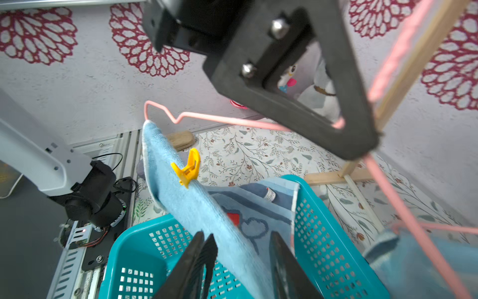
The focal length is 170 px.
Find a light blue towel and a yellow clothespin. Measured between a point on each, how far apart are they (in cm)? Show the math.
Light blue towel: at (201, 207), depth ≈ 16.3 cm
Yellow clothespin: at (187, 167), depth ≈ 16.0 cm
Offset in the image plane ≈ 3.9 cm
Depth offset = 16.3 − 16.0 = 0.3 cm
Total distance = √(offset in the image plane² + depth offset²) = √(3.9² + 0.3²) = 3.9 cm
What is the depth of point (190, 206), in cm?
18.5
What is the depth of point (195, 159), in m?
0.157
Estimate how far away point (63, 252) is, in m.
0.354
